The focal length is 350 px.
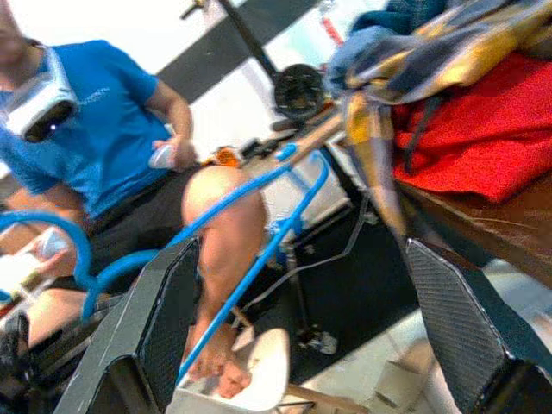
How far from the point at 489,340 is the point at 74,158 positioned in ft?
3.186

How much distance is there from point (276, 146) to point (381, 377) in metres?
0.791

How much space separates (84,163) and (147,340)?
0.930m

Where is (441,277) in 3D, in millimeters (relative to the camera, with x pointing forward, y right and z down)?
(91, 43, 20)

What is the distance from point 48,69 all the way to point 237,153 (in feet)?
1.728

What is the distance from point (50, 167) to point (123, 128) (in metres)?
0.200

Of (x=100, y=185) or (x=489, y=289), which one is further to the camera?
(x=100, y=185)

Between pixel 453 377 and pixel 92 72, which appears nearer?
pixel 453 377

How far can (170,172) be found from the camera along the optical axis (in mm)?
919

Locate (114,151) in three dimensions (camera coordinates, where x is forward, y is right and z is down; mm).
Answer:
(889, -422, -129)

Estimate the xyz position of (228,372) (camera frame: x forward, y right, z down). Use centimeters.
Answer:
(80.8, -11.5, 40.0)

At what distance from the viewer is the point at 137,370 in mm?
67

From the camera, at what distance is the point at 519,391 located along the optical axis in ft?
0.216

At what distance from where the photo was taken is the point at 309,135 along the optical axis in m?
0.977

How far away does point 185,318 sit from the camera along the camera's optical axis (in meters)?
0.091

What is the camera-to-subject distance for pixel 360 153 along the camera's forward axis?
0.422m

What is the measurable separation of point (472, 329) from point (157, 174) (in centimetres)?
91.9

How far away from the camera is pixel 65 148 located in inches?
33.42

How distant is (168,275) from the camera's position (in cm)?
8.4

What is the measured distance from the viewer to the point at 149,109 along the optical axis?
0.940 m

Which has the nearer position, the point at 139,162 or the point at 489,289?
the point at 489,289
